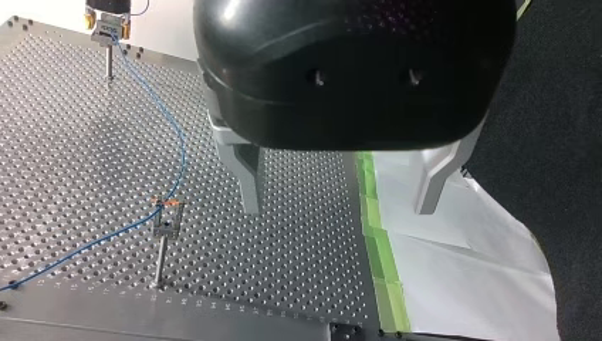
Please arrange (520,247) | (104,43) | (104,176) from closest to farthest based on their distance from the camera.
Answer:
(104,176) < (104,43) < (520,247)

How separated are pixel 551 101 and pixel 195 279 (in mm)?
777

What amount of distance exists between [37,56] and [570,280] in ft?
3.78

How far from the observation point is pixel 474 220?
0.93m

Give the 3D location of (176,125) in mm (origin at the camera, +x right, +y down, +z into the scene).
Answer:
(-258, -116, 863)

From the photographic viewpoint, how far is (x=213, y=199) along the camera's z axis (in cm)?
74.6

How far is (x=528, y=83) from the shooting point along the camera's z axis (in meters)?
0.94

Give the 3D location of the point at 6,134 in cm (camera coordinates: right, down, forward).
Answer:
(-49.5, -8.2, 71.4)

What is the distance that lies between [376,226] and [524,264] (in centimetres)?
32.0

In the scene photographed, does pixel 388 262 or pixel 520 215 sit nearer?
pixel 388 262

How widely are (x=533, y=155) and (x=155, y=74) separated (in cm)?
84.7

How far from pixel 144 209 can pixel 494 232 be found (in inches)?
27.68

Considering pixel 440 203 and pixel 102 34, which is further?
pixel 440 203

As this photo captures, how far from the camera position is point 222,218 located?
28.38 inches

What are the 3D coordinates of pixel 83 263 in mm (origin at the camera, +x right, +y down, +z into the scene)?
(-303, 108, 589)

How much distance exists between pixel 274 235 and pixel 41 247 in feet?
1.10

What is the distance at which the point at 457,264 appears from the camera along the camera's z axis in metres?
0.81

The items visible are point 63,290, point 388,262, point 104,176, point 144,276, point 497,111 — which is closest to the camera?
point 63,290

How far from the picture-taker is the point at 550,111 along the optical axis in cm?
89.0

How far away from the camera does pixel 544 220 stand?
89.6 centimetres

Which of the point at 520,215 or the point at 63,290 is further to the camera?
the point at 520,215

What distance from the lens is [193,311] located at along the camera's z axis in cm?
58.4

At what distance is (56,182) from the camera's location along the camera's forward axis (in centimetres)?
67.4
